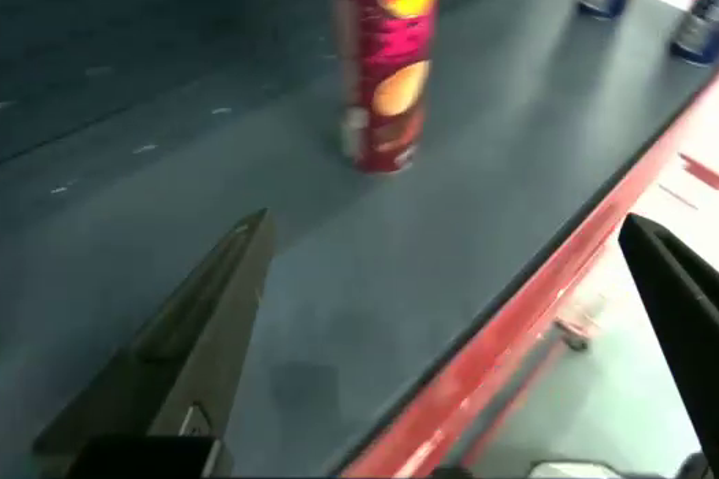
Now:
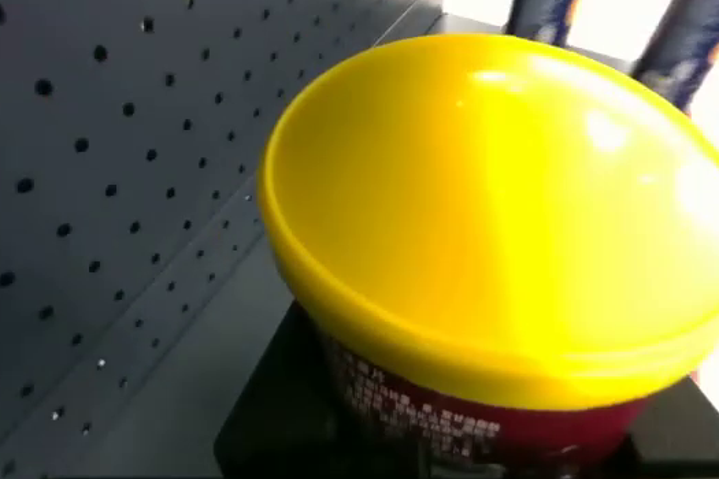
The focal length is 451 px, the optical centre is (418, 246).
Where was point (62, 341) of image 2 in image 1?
[257, 42]
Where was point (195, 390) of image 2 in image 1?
[306, 111]
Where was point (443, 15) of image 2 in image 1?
out of view
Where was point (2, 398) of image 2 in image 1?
[228, 54]
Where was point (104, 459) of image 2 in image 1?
[254, 124]
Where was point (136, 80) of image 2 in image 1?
out of view
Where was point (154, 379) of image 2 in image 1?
[287, 101]
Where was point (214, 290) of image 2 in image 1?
[332, 73]
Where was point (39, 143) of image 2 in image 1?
out of view
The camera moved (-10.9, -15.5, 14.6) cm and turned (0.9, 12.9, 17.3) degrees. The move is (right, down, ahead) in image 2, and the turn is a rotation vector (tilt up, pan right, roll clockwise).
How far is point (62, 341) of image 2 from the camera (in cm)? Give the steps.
Same point in image 1: (257, 42)
Lens distortion: small
Without the rotation = (257, 42) rotated by (-0.9, -12.9, -17.3) degrees = (71, 105)
Disparity in y = 105 - 341 = -236 px
Pixels from centre = 105 - 246 = -141 px
Depth = (focal length * move down - pixels from centre * move ahead) / disparity = (451 * (-15.5) - (-141) * 14.6) / (-236) = (-6990.5 - (-2058.6)) / (-236) = -4931.9 / (-236) = 20.9 cm
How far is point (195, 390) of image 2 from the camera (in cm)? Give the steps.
Same point in image 1: (306, 111)
Lens distortion: small
Without the rotation = (306, 111) rotated by (-0.9, -12.9, -17.3) degrees = (153, 165)
Disparity in y = 165 - 390 = -225 px
Pixels from centre = 165 - 246 = -81 px
Depth = (focal length * move down - pixels from centre * move ahead) / disparity = (451 * (-15.5) - (-81) * 14.6) / (-225) = (-6990.5 - (-1182.6)) / (-225) = -5807.9 / (-225) = 25.8 cm
